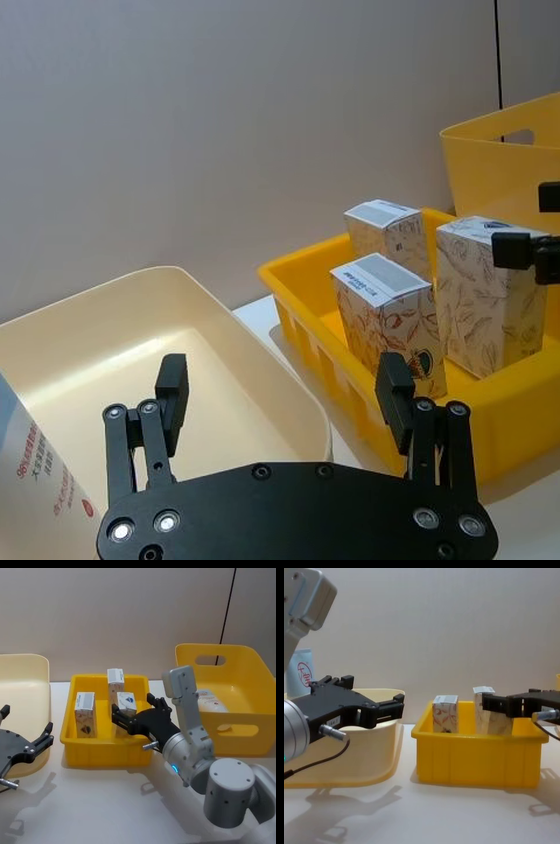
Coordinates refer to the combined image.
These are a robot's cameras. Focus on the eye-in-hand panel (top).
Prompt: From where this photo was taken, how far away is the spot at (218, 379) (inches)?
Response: approx. 15.3 inches

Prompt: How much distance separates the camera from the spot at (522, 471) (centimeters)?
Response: approx. 25.2 centimeters

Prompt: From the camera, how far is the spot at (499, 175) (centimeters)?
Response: approx. 43.9 centimeters

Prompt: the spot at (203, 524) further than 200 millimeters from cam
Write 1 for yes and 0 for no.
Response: 0

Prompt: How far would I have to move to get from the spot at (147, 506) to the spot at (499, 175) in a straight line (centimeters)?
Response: approx. 43.3 centimeters

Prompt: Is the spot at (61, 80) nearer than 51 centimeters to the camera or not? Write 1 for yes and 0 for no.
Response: 1

